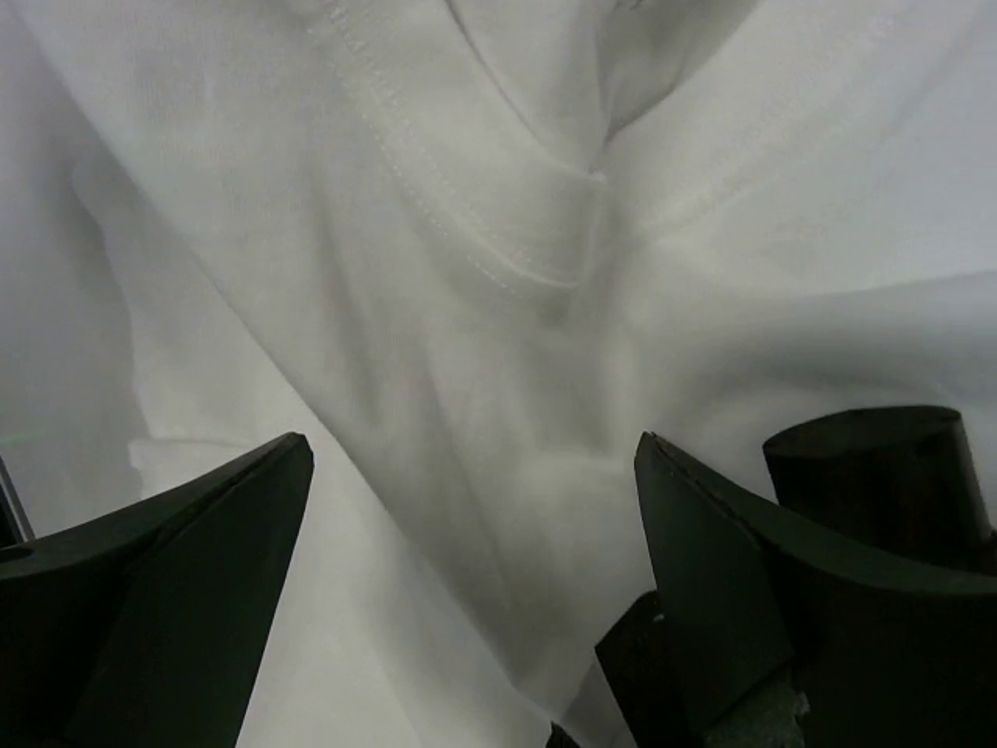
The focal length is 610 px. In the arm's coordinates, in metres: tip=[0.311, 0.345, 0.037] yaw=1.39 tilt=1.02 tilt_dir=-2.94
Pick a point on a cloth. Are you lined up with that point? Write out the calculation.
Cloth: pixel (469, 242)
Going straight down, the gripper lands at: (524, 445)
Error right in the image ~ -0.015 m
Error up in the image ~ 0.057 m
Image right, in the arm's axes = (cos(yaw), sin(yaw)) = (cos(1.39), sin(1.39)) = (0.180, 0.984)
Image up, in the arm's axes = (-sin(yaw), cos(yaw)) = (-0.984, 0.180)
Move = error right * image right + error up * image up = -0.015 * (0.180, 0.984) + 0.057 * (-0.984, 0.180) = (-0.059, -0.004) m
Goal = tip + move = (0.311, 0.345) + (-0.059, -0.004) = (0.252, 0.341) m
Length of the move = sqrt((-0.059)**2 + (-0.004)**2) = 0.059 m
Lined up (within 0.02 m)? 0.059 >= 0.02, so no
